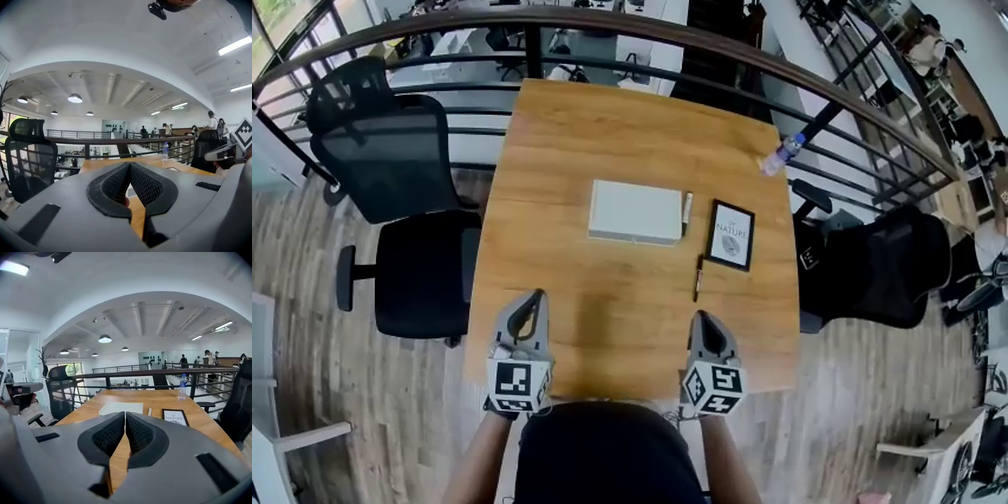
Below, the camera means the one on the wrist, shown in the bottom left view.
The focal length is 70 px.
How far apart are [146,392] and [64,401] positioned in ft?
3.115

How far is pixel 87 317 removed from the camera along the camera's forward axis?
3.697 feet

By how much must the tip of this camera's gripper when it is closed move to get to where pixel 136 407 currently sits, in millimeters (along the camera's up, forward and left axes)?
(-133, 323, -73)

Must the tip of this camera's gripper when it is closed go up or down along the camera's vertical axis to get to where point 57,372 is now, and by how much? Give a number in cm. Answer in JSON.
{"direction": "up", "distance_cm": 11.7}

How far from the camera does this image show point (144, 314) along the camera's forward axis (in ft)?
10.271

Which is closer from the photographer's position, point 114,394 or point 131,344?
point 114,394

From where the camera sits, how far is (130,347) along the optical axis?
583.9cm

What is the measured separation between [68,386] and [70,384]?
0.034 metres

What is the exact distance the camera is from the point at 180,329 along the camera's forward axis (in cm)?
357.4

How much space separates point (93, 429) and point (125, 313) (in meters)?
4.469

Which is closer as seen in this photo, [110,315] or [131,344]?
[110,315]

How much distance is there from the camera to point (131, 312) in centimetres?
300.2

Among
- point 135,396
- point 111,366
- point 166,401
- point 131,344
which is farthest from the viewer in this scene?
point 111,366

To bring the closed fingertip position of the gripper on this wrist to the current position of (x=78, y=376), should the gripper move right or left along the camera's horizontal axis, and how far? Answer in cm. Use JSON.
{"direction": "left", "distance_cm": 88.8}

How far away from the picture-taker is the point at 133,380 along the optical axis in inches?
229.13

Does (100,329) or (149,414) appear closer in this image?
(149,414)

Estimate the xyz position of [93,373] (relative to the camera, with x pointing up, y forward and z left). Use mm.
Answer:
(69, 1182, 542)

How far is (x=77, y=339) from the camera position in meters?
4.188

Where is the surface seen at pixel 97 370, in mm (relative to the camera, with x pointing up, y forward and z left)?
(703, 7049, 2870)

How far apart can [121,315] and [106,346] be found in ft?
11.149

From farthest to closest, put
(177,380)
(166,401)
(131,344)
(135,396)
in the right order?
1. (131,344)
2. (177,380)
3. (135,396)
4. (166,401)

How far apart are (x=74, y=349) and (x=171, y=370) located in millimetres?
5571

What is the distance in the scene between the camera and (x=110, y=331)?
4470 mm

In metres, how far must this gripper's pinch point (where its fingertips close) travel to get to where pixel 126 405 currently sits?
0.385

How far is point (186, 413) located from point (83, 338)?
6.095m

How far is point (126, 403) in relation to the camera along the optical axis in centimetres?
48.5

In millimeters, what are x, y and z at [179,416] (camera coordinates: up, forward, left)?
(-246, 373, -337)
